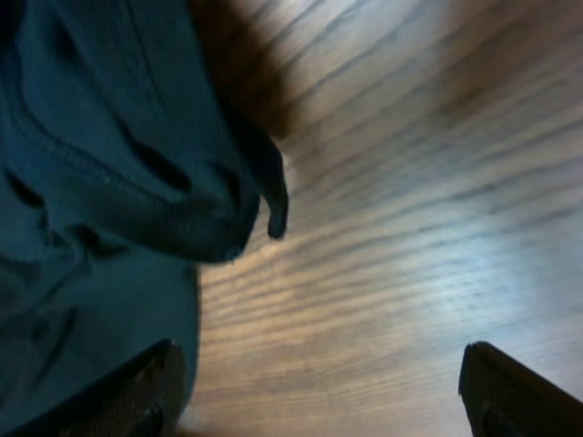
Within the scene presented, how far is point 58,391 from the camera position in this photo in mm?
299

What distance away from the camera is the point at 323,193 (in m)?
0.149

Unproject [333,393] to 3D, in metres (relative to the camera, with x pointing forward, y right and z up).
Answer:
(0.214, 0.023, -0.096)

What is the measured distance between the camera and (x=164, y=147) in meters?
0.121

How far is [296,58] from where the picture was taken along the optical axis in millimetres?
126

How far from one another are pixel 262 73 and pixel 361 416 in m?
0.188

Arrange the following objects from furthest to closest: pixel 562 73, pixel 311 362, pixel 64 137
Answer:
pixel 311 362 → pixel 64 137 → pixel 562 73

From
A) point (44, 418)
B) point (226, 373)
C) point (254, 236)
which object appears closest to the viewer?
point (44, 418)

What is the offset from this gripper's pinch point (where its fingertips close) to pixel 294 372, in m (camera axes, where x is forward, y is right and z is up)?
(0.120, -0.005, -0.049)

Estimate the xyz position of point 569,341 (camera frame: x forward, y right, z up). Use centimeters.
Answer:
(14.8, 11.1, -4.9)

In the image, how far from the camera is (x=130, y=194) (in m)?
0.133

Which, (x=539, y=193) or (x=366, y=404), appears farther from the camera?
(x=366, y=404)

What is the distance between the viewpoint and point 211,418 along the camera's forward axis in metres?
0.271

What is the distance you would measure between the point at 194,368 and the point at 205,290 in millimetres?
68

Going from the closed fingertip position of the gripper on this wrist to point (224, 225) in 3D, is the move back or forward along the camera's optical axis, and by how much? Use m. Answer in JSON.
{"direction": "forward", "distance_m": 0.046}

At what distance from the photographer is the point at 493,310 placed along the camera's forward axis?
0.152 meters

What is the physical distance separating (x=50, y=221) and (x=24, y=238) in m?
0.020

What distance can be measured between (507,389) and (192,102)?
0.096 meters

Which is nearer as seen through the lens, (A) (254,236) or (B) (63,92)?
(B) (63,92)

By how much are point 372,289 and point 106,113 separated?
0.386 ft

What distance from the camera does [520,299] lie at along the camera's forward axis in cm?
14.5

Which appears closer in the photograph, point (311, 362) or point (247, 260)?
point (247, 260)

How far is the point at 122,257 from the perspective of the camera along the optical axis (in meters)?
0.186

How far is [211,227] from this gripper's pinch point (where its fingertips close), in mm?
66

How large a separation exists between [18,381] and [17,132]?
0.865ft

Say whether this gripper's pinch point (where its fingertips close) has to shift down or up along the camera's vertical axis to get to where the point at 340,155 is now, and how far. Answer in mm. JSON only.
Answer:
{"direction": "up", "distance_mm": 57}

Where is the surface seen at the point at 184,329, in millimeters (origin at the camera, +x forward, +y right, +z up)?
(217, -57, -60)
